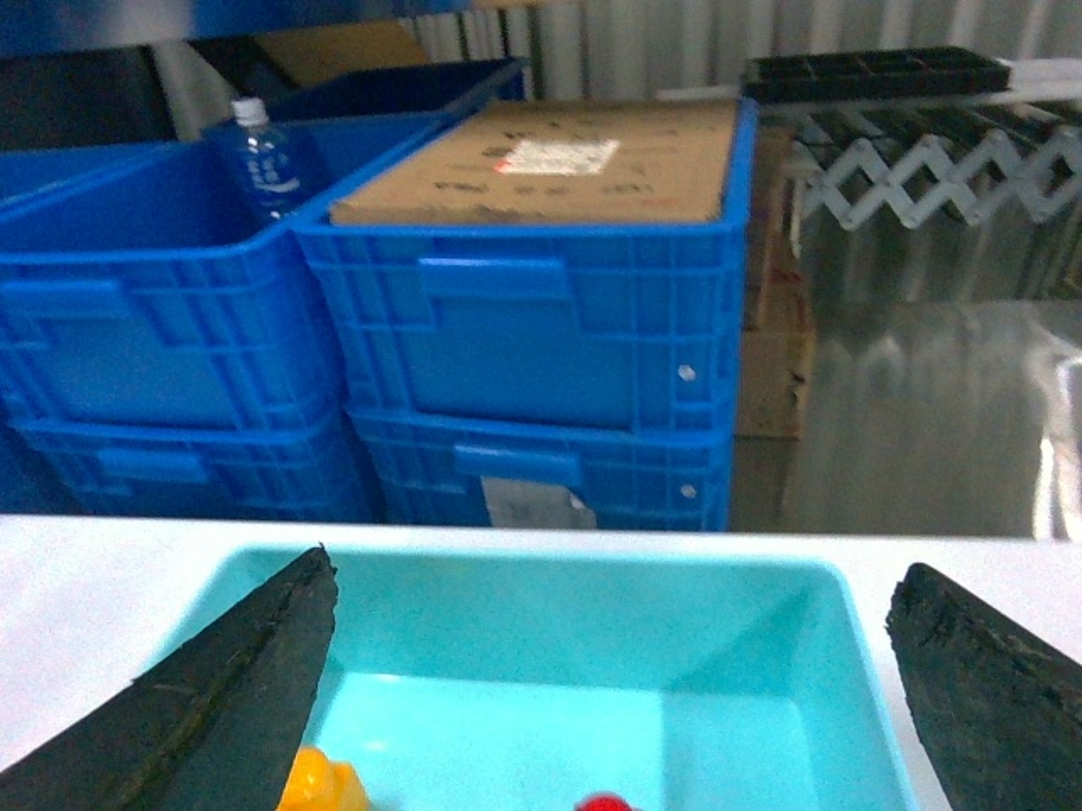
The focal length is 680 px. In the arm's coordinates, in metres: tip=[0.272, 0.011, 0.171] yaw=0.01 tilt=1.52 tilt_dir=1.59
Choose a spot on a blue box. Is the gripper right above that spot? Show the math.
Blue box: at (795, 583)
Going straight down, the gripper lands: below the image
Error right in the image ≈ 0.088 m
Error up in the image ≈ 0.162 m
Image right, in the arm's axes = (cos(yaw), sin(yaw)) = (cos(0.01), sin(0.01)) = (1.000, 0.010)
Image up, in the arm's axes = (-sin(yaw), cos(yaw)) = (-0.010, 1.000)
Move = error right * image right + error up * image up = 0.088 * (1.000, 0.010) + 0.162 * (-0.010, 1.000) = (0.086, 0.163) m
Goal = tip + move = (0.272, 0.011) + (0.086, 0.163) = (0.358, 0.174) m
Distance to move = sqrt(0.086^2 + 0.163^2) = 0.184 m
Lined up (within 0.02 m)? 0.184 >= 0.02, so no
